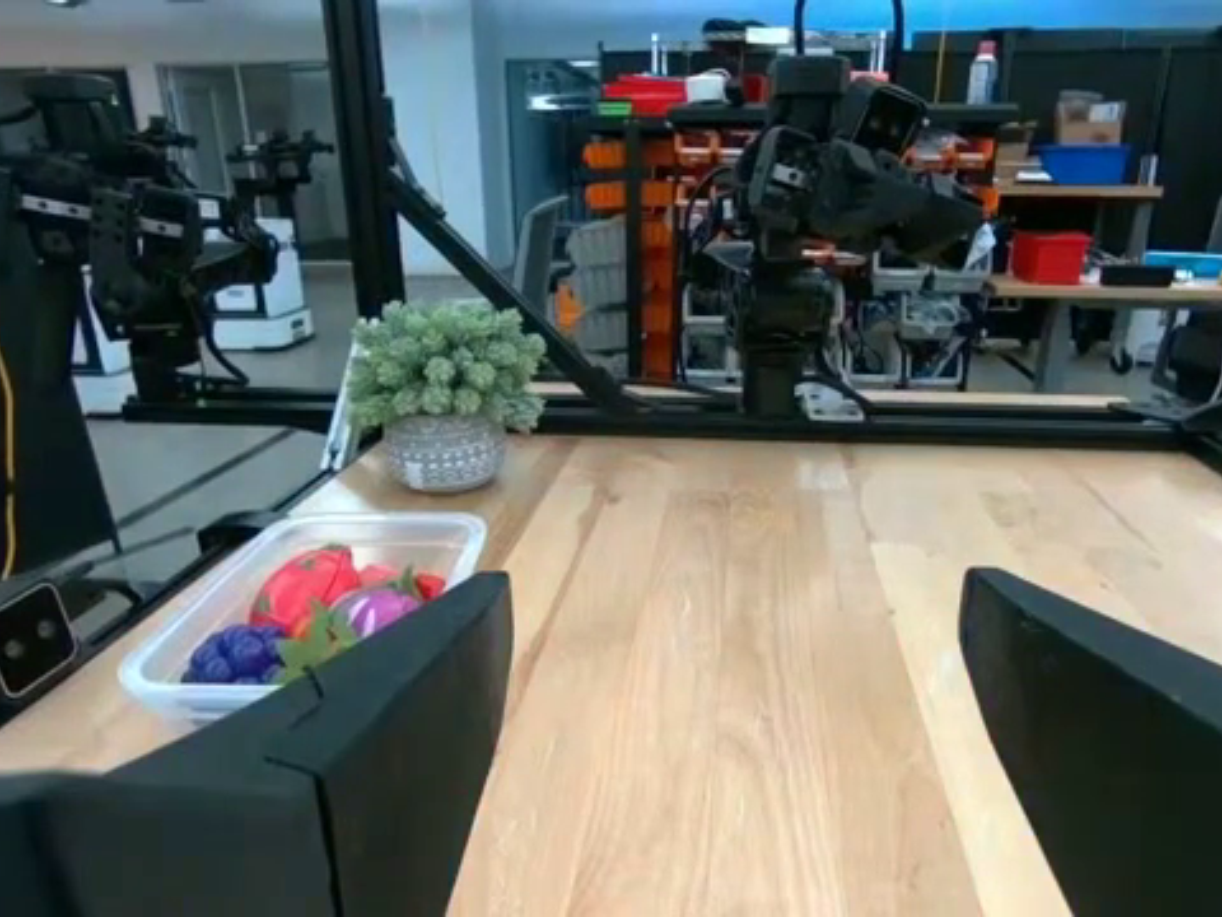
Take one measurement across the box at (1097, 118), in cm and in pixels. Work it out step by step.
Real size ≈ 35.6 cm
Opposite edges: (1055, 118), (1123, 118)
Size in pixels = 1123 - 1055 = 68 px
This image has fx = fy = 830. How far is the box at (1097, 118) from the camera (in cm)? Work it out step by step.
Depth = focal length · real size / size in pixels = 830 · 35.6 / 68 = 434.5 cm
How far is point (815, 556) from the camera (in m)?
0.534
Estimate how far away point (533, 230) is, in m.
2.122
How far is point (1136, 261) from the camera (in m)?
2.317
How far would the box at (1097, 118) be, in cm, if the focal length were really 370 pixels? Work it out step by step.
Depth = focal length · real size / size in pixels = 370 · 35.6 / 68 = 193.7 cm
